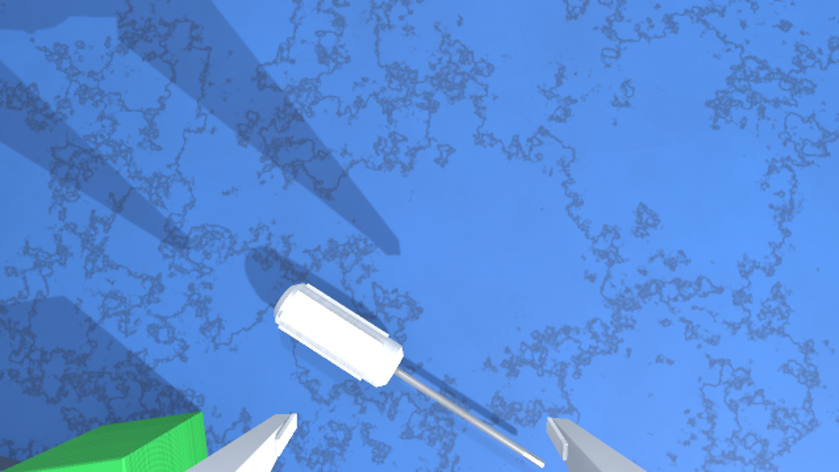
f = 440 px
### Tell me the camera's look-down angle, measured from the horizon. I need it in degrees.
85 deg

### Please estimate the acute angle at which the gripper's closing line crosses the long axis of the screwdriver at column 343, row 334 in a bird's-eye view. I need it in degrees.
31 deg

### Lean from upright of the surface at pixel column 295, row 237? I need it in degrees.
90 deg

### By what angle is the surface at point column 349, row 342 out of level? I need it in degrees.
7 deg

